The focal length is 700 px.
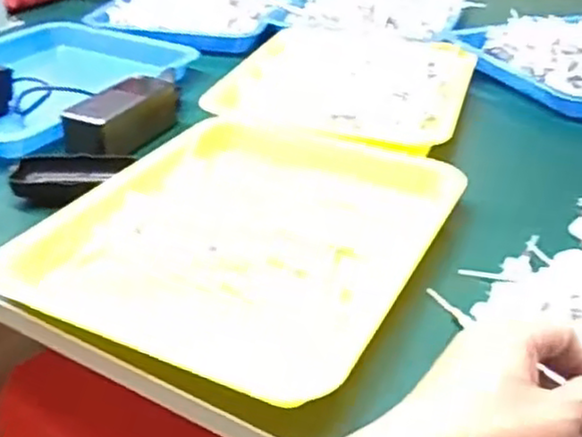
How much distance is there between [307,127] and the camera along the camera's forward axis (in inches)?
27.78

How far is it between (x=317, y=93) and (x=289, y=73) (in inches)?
2.25

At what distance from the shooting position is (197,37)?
943 mm

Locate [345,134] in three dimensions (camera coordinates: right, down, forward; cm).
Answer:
(5.4, -8.3, 69.7)

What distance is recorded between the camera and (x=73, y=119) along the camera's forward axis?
65.3cm

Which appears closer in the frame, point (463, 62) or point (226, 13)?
point (463, 62)

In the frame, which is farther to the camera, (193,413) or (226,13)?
(226,13)

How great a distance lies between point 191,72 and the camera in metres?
0.878

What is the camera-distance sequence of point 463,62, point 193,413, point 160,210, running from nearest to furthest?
point 193,413 < point 160,210 < point 463,62

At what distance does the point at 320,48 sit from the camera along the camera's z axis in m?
0.867

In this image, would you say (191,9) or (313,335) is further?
(191,9)

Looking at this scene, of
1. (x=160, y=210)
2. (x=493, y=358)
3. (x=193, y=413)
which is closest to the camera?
(x=493, y=358)

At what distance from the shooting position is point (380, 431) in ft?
0.956

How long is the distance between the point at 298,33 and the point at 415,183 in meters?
0.384

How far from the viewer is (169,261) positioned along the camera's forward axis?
0.523 meters

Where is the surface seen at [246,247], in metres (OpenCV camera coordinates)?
(-0.035, 0.023, 0.541)

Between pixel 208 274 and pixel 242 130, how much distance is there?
21.3cm

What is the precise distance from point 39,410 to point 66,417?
0.151 ft

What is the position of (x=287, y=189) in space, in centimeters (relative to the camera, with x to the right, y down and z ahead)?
(-0.3, -2.5, 60.6)

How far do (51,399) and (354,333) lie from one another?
44.2 cm

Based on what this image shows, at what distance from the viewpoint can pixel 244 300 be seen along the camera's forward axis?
0.485 meters

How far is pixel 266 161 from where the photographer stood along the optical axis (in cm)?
64.2

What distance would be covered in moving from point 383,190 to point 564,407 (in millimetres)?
311
